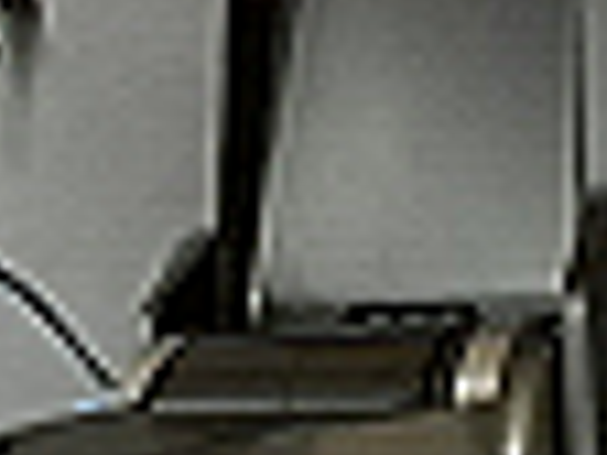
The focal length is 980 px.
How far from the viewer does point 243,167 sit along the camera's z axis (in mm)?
542

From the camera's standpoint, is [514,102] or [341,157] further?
[341,157]

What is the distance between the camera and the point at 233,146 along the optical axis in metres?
0.54

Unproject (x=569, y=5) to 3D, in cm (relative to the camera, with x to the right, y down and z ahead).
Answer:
(12.2, -10.4, 44.4)

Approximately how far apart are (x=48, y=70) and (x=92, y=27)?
3.5cm

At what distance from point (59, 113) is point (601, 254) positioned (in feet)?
1.06

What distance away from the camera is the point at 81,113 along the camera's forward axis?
580mm

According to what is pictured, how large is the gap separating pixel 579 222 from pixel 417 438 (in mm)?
151

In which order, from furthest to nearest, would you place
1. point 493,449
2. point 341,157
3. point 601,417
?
point 341,157 > point 601,417 > point 493,449

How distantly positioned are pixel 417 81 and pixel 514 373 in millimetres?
208

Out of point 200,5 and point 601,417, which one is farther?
point 200,5

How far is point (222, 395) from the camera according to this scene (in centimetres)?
35.2

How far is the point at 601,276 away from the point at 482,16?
151mm

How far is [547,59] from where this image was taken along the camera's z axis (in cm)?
44.9

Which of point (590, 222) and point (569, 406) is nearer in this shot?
point (569, 406)

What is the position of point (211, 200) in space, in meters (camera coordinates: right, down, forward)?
(-0.044, -0.013, 0.529)

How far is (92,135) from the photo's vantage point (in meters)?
0.57

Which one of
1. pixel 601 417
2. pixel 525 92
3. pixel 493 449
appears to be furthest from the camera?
pixel 525 92

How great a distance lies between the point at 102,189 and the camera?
0.57 metres

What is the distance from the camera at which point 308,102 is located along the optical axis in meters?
0.55

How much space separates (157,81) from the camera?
557mm

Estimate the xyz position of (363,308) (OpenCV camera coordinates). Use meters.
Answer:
(0.031, 0.041, 0.500)

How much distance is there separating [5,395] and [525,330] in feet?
1.13
